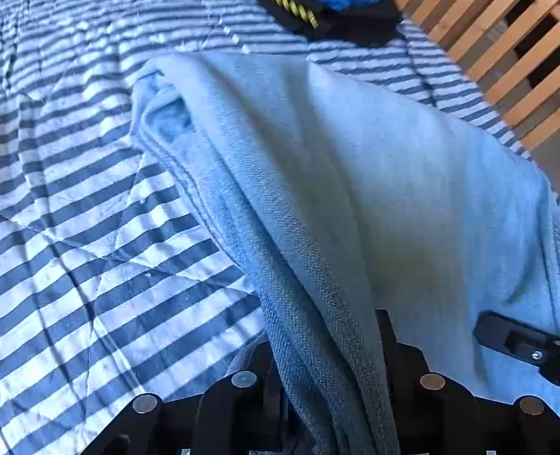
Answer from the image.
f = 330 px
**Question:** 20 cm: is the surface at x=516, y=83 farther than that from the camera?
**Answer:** yes

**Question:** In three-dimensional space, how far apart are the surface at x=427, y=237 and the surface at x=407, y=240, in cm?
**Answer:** roughly 1.0 cm

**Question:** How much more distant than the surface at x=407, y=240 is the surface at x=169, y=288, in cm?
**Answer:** Around 5.4 cm deeper.

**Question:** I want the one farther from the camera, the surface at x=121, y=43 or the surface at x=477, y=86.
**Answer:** The surface at x=477, y=86 is the farther one.

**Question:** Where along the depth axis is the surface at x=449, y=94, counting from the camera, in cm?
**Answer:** 38.5 cm from the camera.

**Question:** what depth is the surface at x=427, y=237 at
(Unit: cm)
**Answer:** Estimated at 11.7 cm.

